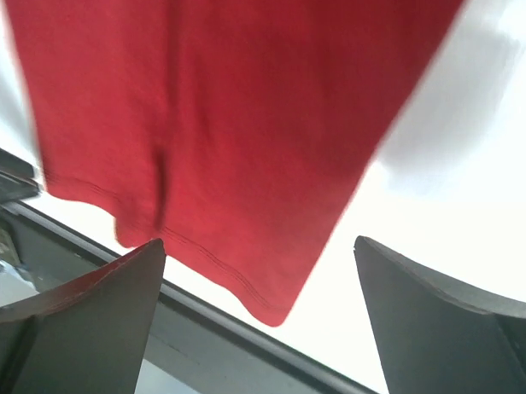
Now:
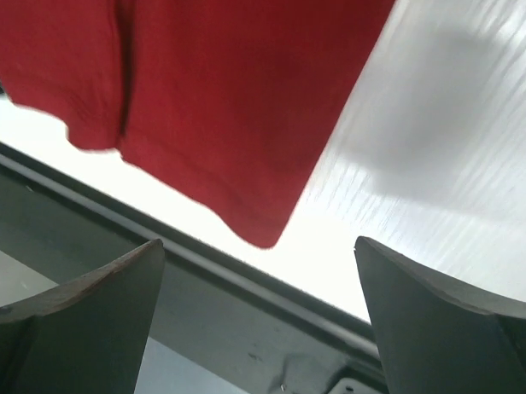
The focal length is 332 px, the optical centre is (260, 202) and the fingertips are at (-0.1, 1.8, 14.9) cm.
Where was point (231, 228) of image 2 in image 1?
[248, 309]
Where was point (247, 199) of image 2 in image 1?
[259, 289]
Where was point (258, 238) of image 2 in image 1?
[268, 318]
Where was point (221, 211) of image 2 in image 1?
[240, 296]
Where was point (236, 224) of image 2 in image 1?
[251, 306]
